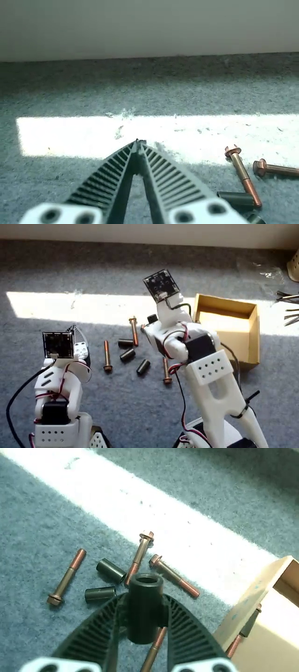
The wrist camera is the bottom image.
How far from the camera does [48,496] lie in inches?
11.37

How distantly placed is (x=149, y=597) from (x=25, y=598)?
0.205 m

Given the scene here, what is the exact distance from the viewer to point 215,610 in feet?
0.864

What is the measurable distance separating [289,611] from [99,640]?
26.6cm

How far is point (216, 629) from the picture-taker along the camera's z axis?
25.7cm

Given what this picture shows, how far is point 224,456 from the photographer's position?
0.327 meters

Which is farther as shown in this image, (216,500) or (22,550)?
(216,500)

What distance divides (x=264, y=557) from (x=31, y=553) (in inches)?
12.04

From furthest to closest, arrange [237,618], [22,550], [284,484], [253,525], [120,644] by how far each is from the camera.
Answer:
1. [284,484]
2. [253,525]
3. [22,550]
4. [120,644]
5. [237,618]

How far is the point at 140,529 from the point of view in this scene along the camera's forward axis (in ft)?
0.936

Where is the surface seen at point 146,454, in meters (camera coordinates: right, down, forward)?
(-0.012, -0.159, 0.318)

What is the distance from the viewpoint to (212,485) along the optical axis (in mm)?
312

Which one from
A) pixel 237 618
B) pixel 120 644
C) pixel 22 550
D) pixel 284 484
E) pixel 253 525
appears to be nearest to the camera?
pixel 237 618

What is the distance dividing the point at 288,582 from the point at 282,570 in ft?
0.200

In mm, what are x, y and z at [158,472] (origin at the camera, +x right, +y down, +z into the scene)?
(6, -129, 311)

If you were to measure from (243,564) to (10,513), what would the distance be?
316 mm

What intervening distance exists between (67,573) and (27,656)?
10.1cm

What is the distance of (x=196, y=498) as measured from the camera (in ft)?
0.997

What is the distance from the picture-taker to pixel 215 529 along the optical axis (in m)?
0.293

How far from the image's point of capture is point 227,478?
0.316 m

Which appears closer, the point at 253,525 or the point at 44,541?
the point at 44,541

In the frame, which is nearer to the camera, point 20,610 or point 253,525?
point 20,610

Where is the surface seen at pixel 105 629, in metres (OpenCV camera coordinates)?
(-0.022, 0.031, 0.096)
